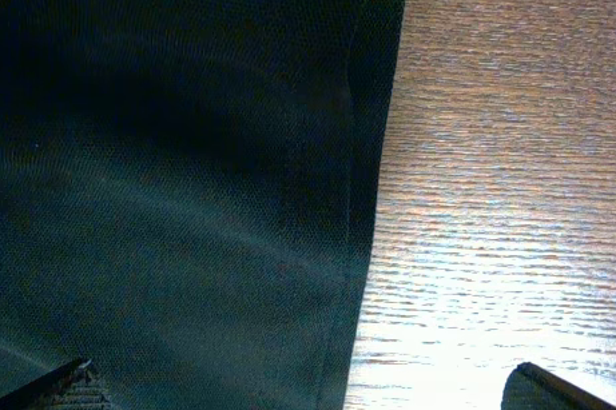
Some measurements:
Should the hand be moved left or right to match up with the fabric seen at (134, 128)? left
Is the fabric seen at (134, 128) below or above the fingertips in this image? above
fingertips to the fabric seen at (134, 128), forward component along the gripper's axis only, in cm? 5.8
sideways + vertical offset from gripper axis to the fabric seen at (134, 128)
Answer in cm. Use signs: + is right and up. -5.1, 4.4
